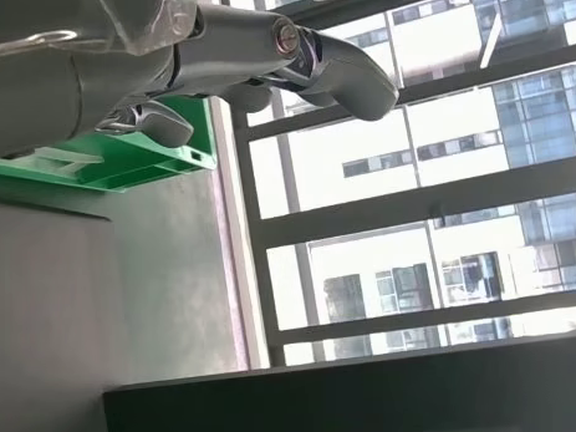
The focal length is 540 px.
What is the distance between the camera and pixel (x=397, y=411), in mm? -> Maybe 330 mm.
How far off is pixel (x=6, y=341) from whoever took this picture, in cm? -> About 31.8 cm.
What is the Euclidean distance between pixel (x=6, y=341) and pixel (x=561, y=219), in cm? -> About 213.1 cm, straight-line.
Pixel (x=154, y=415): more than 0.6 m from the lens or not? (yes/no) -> No
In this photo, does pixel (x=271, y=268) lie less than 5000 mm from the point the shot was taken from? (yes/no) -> Yes
